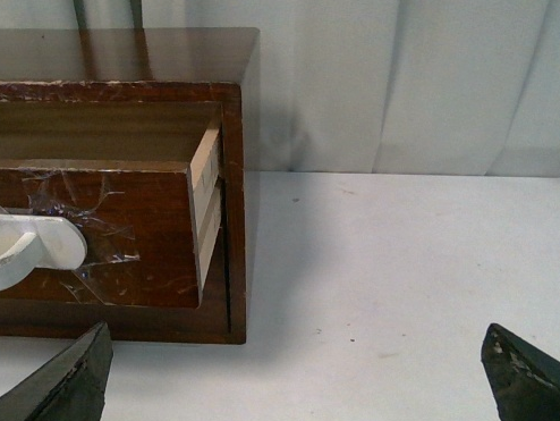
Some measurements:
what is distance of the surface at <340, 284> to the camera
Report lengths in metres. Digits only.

0.455

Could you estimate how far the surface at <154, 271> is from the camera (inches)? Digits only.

8.6

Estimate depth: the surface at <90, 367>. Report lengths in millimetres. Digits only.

84

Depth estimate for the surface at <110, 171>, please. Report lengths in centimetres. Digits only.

19.3

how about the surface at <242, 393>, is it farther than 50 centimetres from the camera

no

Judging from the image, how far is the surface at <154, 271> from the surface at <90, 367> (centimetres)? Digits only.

13.7

